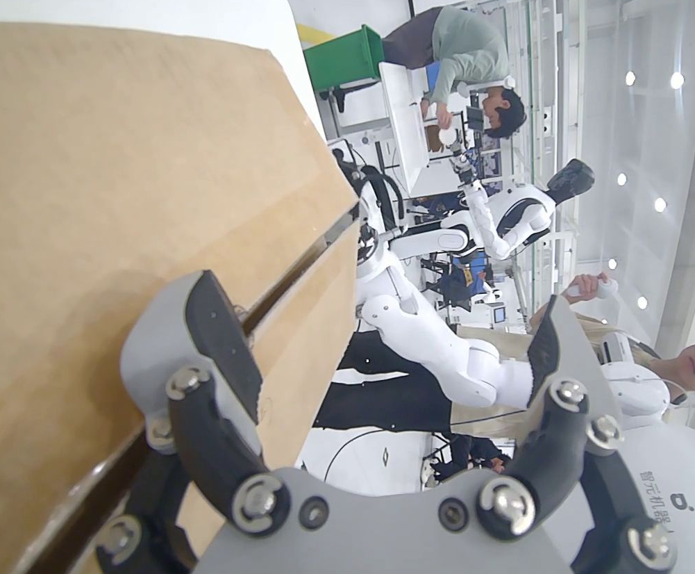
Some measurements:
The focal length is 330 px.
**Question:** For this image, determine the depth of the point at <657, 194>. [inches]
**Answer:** Depth: 167 inches.

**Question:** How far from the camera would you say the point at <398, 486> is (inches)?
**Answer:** 119 inches or so.

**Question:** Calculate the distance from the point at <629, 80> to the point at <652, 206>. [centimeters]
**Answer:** My estimate is 189 centimeters.

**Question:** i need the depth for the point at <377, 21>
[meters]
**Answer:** Approximately 3.48 meters.

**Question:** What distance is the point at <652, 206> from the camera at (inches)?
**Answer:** Looks like 172 inches.

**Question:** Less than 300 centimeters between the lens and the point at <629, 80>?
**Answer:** no

